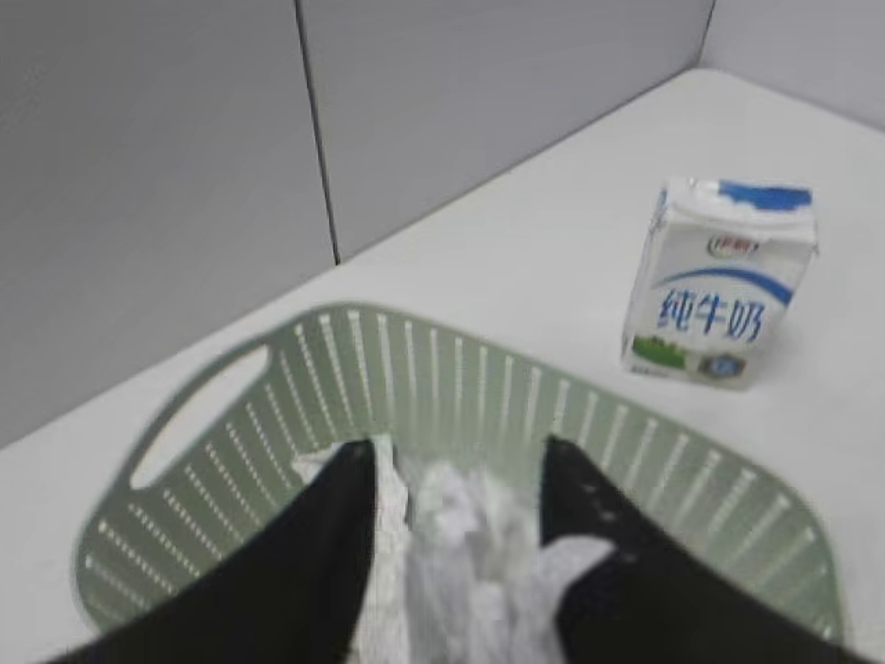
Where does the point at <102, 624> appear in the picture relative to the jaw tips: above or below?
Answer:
Below
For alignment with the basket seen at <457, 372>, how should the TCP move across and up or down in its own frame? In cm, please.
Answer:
0.1cm to the right, 5.0cm down
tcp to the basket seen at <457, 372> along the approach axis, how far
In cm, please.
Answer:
Approx. 15.5cm
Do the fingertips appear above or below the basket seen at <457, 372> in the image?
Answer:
Below
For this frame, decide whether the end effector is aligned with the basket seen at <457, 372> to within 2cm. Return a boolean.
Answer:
False
